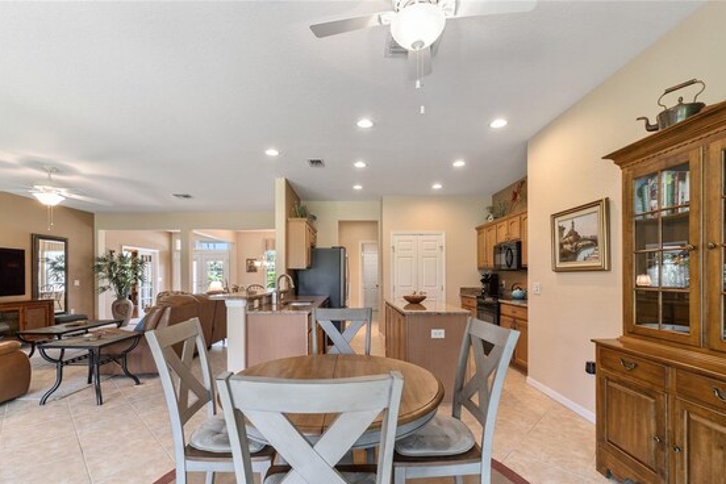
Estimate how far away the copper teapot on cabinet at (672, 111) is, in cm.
169.9
